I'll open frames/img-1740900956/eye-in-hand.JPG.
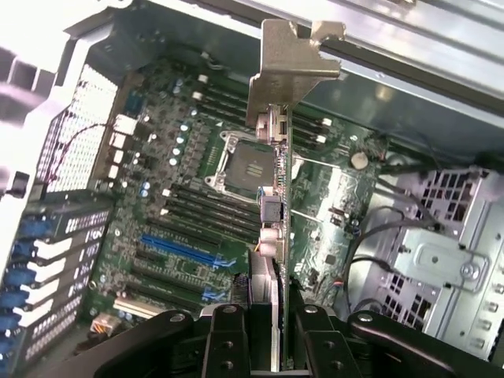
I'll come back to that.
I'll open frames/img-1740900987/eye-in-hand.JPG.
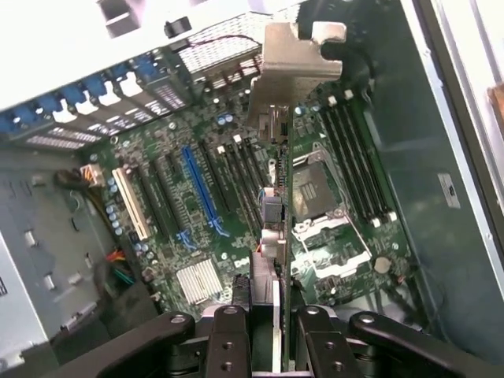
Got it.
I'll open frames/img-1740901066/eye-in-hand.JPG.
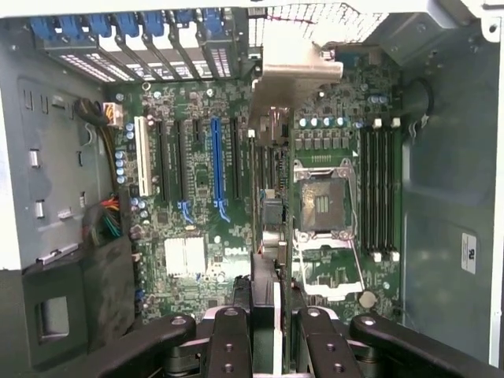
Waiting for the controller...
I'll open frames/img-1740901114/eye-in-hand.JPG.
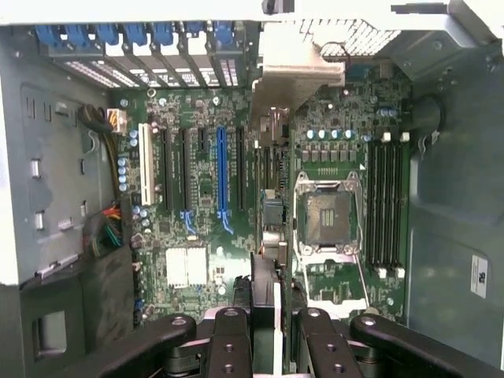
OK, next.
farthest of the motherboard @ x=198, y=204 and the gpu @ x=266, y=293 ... The motherboard
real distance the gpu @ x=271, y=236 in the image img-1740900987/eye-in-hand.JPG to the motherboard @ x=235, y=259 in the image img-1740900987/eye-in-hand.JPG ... 23.5 cm
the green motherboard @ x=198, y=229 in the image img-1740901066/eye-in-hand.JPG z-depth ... 35.3 cm
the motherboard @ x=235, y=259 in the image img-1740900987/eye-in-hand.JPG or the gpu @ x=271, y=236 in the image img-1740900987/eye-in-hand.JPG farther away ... The motherboard
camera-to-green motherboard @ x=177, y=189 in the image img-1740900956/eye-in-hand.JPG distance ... 35.9 cm
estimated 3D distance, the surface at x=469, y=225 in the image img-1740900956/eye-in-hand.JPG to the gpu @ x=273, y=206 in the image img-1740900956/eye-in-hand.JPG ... 25.3 cm
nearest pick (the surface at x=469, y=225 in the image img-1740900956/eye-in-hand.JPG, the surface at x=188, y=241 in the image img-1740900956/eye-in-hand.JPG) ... The surface at x=469, y=225 in the image img-1740900956/eye-in-hand.JPG
